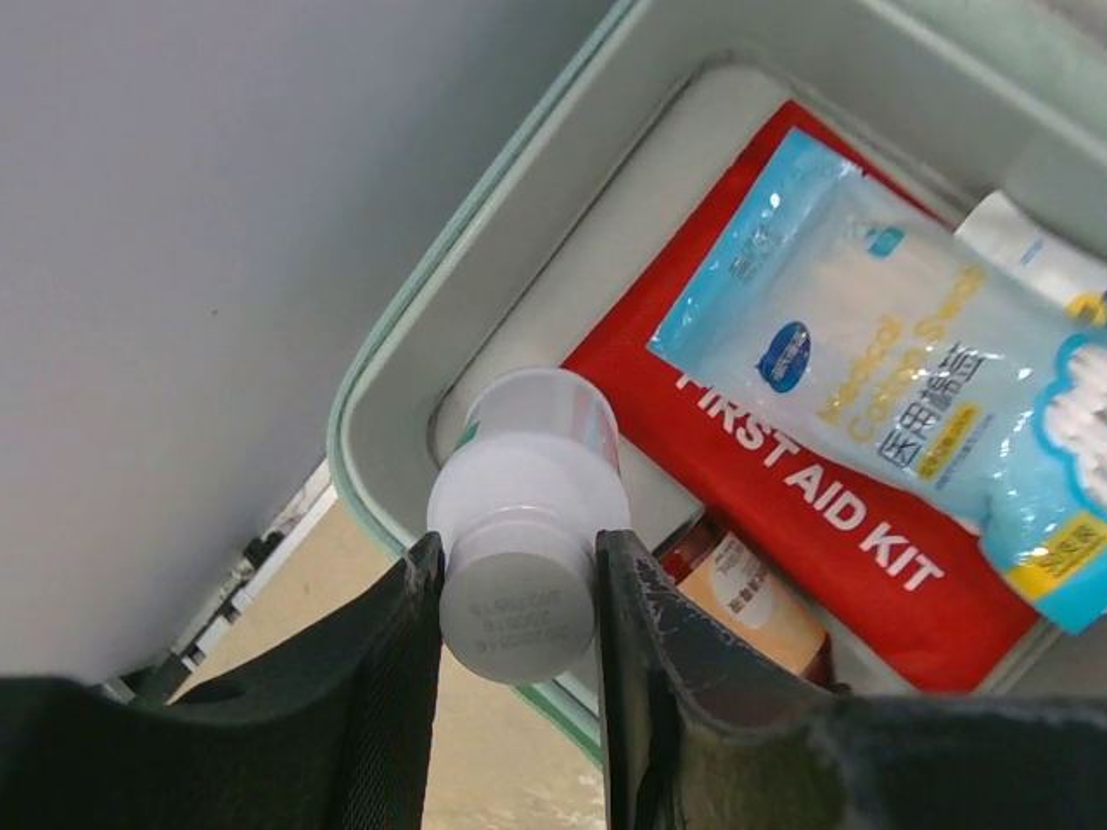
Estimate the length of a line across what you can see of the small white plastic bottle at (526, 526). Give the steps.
Real span ≈ 4.0 cm
Endpoints: (441, 537), (628, 513)
Apparent span = √((628 - 441)² + (537 - 513)²) = 189 px
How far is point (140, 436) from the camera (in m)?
0.257
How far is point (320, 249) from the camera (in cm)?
26.0
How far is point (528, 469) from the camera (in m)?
0.151
